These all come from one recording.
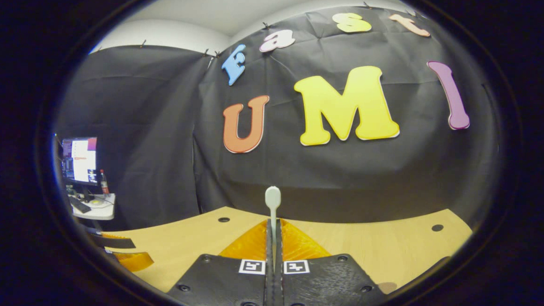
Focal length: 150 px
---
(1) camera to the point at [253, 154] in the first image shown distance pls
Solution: Approx. 70.6 cm
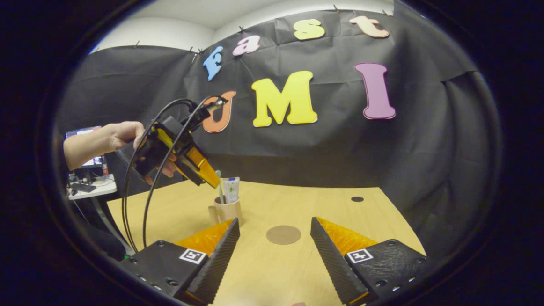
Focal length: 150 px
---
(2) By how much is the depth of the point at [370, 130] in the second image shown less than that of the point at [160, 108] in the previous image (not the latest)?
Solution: 37.7 cm
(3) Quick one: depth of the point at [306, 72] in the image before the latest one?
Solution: Approx. 55.8 cm
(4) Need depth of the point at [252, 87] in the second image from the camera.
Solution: Approx. 82.5 cm
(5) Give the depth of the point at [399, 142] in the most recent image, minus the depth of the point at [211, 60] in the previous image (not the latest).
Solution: -57.2 cm
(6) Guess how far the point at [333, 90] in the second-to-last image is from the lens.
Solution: Approx. 48.6 cm
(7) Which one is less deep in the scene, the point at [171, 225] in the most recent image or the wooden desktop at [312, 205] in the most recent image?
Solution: The point at [171, 225] in the most recent image
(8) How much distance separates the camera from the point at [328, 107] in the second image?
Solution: Approx. 61.1 cm
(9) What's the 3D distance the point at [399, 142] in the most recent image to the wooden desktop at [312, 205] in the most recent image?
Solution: Approx. 48.8 cm
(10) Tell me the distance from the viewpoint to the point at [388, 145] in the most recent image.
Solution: Approx. 50.6 cm
